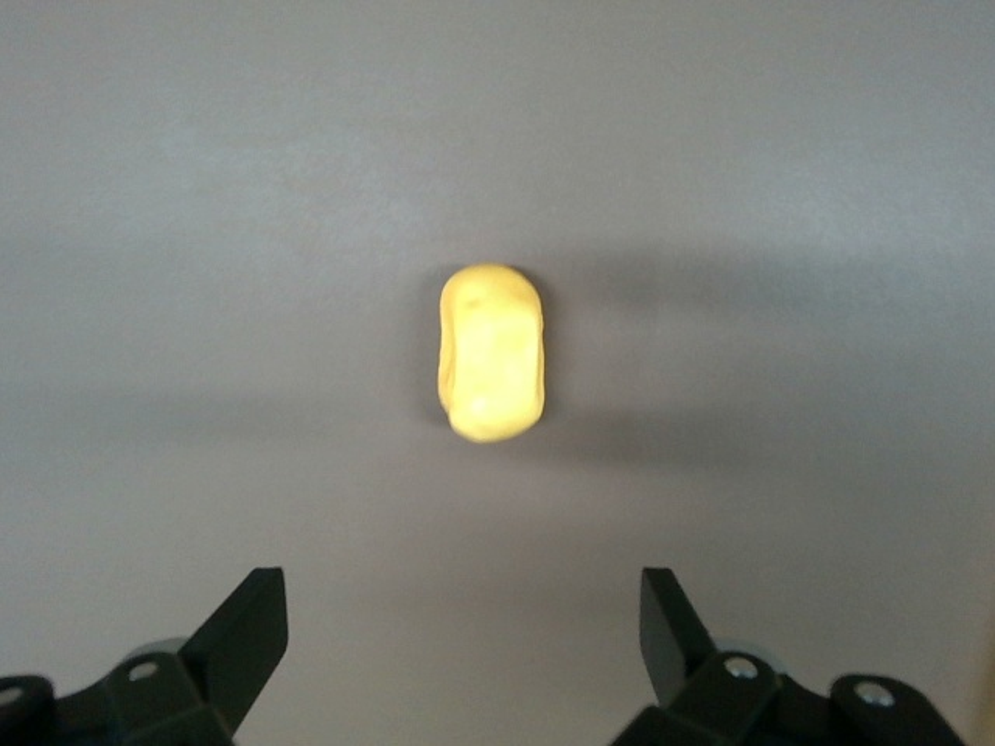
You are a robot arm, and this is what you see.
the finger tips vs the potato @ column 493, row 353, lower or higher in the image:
lower
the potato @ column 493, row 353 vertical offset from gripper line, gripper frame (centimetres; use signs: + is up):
+6.4
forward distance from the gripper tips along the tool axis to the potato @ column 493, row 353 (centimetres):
12.3
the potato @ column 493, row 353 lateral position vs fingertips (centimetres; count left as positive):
-0.6
